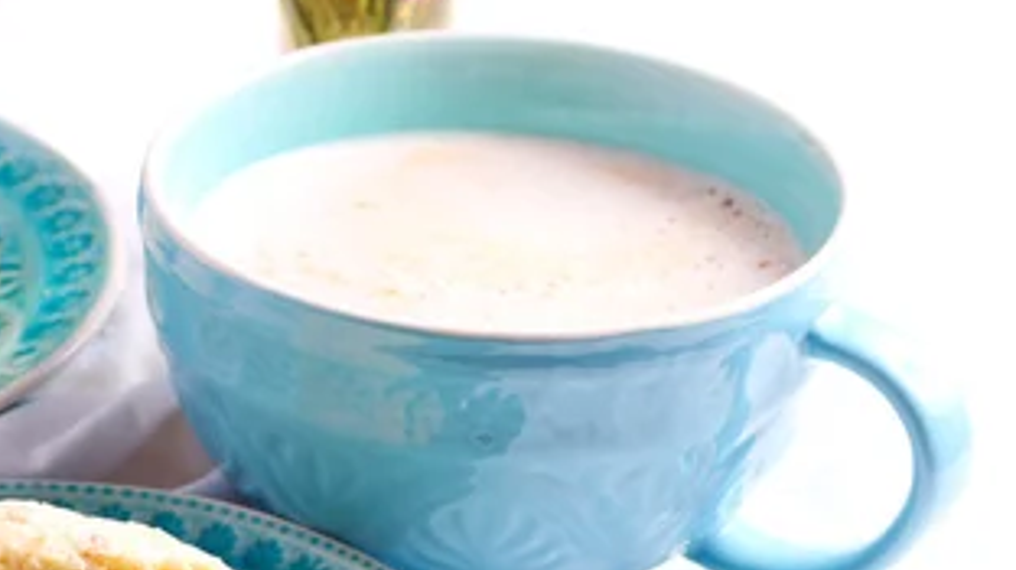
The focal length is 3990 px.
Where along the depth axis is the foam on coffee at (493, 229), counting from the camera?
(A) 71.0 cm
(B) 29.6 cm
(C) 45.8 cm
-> A
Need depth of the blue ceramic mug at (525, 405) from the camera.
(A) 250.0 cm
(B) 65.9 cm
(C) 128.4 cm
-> B
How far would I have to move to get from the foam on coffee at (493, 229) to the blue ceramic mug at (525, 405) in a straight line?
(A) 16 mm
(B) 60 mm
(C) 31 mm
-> B
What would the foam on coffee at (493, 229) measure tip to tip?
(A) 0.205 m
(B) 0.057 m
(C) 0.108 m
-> C
